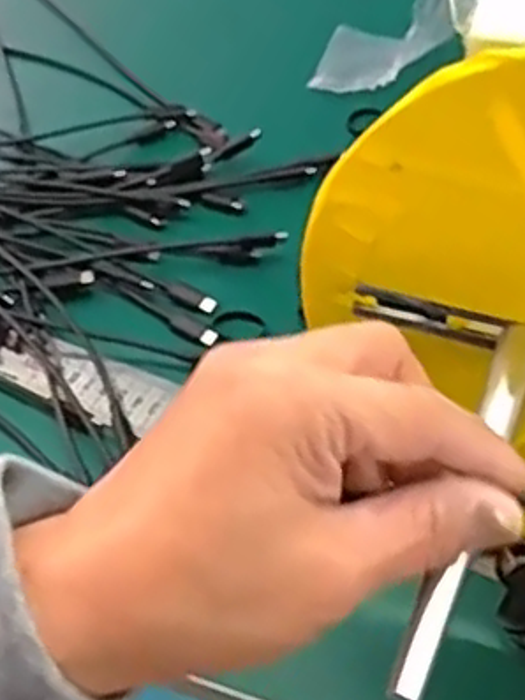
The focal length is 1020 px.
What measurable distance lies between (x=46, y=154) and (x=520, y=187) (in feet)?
1.498

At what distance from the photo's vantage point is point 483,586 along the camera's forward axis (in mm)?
415

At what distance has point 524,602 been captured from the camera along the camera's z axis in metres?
0.409

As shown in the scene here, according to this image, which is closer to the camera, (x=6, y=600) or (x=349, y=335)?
(x=6, y=600)

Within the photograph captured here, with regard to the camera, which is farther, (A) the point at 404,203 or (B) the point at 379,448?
(A) the point at 404,203

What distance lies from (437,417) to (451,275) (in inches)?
2.82

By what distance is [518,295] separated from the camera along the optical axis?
28.8cm

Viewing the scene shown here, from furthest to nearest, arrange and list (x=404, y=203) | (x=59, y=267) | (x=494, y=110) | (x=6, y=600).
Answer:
(x=59, y=267) → (x=404, y=203) → (x=494, y=110) → (x=6, y=600)

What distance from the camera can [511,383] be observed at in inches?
11.12

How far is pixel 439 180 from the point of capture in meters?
0.270

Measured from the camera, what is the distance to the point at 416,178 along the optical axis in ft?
0.893

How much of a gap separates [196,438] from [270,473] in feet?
0.061

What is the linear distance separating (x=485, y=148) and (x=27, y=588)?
15.3 centimetres

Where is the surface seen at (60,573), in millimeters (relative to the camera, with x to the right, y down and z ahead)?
(-45, 50, 226)

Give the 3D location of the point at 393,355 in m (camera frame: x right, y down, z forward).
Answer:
(0.033, 0.001, 0.256)

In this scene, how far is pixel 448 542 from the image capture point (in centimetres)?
23.4

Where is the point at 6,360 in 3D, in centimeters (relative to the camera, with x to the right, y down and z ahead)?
(-13.8, 0.6, 54.7)

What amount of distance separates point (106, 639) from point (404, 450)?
0.258 feet

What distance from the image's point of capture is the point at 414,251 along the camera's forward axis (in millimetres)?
292

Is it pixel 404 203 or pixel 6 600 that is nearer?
pixel 6 600

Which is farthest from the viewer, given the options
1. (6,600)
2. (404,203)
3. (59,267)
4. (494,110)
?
(59,267)

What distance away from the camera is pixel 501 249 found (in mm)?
279

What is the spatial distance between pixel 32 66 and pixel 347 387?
1.979ft
